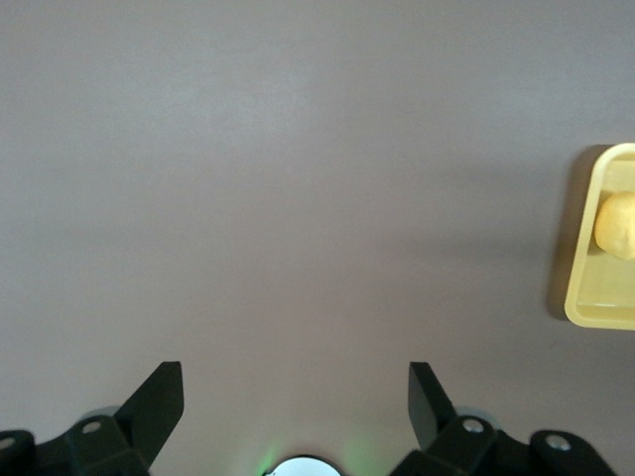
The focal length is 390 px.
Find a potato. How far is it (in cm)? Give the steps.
Location: (617, 223)
Edges: (614, 193), (614, 255)
Apparent size = 255 − 193 = 62 px
Real size ≈ 8.2 cm
Depth = focal length × real size ÷ apparent size = 390 × 8.2 ÷ 62 = 51.6 cm
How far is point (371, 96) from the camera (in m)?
0.53
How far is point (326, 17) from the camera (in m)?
0.51
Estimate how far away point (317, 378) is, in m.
0.65
